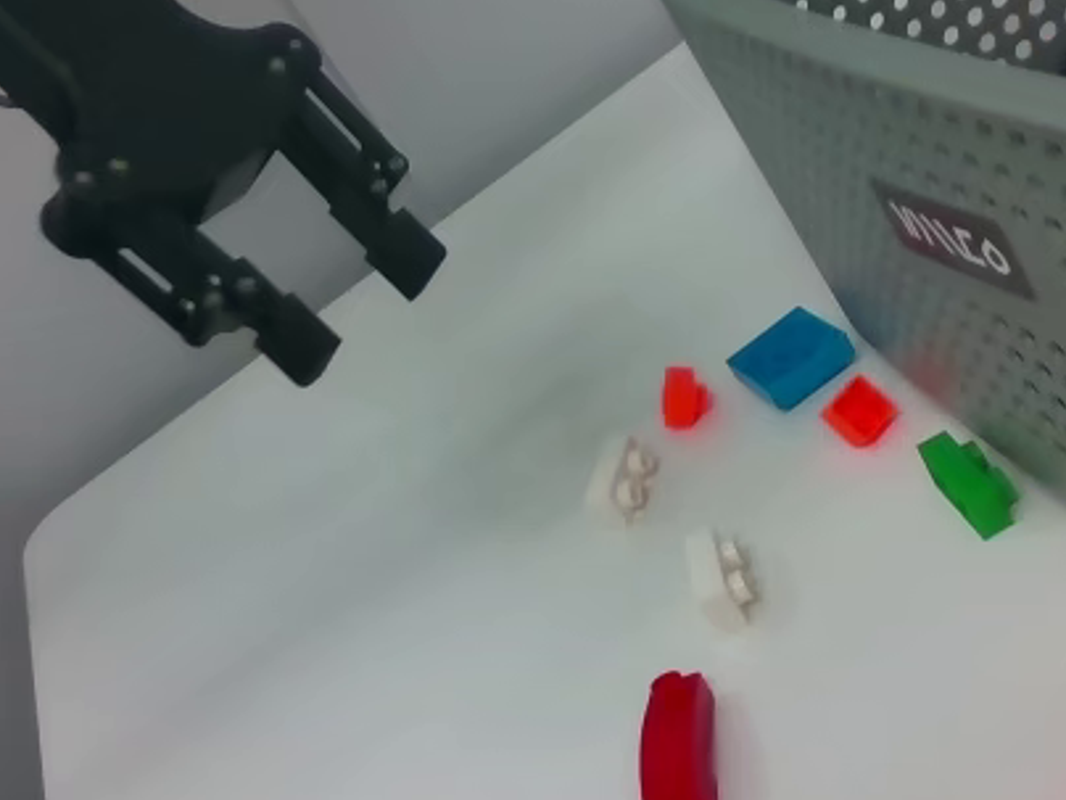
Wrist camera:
### So how far away from us is the blue block at 803,349 in this picture in inches? A rough figure will do. Reply in plain English.
The camera is 21 in from the blue block at 803,349.

### is the blue block at 803,349 over 0.7 in wide
Write 1 for yes and 0 for no.
1

### distance camera the small red block at 861,413
Answer in inches. A rough figure will do. Reply in plain English.
Close to 19 in.

